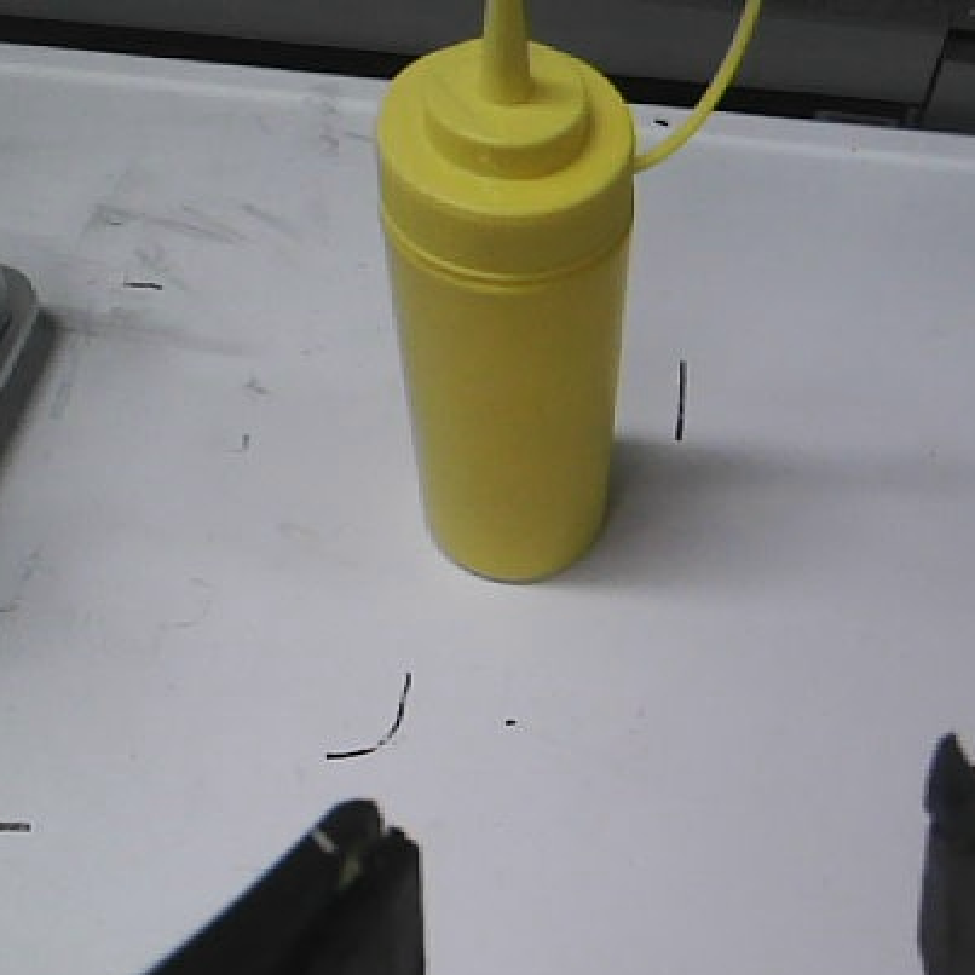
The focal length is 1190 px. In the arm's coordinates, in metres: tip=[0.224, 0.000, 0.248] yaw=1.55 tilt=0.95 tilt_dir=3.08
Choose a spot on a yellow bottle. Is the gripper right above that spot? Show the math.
Yellow bottle: at (506, 139)
Going straight down, the gripper lands: below the picture
Offset right in the picture ≈ -0.030 m
Offset up in the picture ≈ 0.184 m
Picture right, in the arm's axes = (cos(yaw), sin(yaw)) = (cos(1.55), sin(1.55)) = (0.021, 1.000)
Picture up, in the arm's axes = (-sin(yaw), cos(yaw)) = (-1.000, 0.021)
Move = offset right × picture right + offset up × picture up = -0.030 × (0.021, 1.000) + 0.184 × (-1.000, 0.021) = (-0.185, -0.026) m
New position = tip + move = (0.224, 0.000) + (-0.185, -0.026) = (0.039, -0.026) m
Length of the move = √((-0.185)² + (-0.026)²) = 0.187 m
Lined up (within 0.02 m)? 0.187 ≥ 0.02, so no
